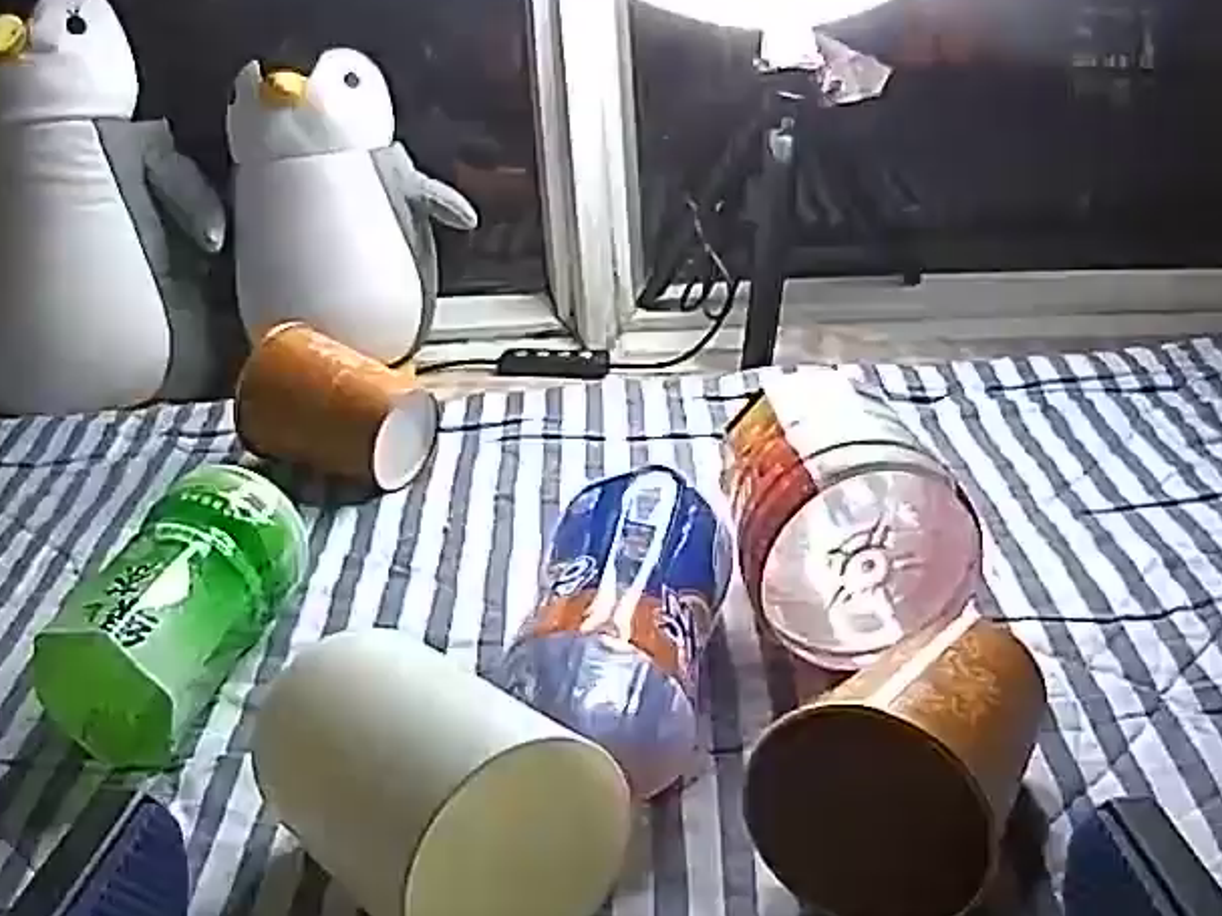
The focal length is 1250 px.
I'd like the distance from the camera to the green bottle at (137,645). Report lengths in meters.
about 0.392 m
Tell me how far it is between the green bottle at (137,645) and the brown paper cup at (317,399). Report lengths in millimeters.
about 213 mm
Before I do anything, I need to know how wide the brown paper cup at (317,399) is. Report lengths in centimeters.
about 5.9 cm
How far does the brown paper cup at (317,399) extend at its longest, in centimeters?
about 10.0 cm
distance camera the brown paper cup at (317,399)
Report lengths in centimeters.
about 58.4 cm
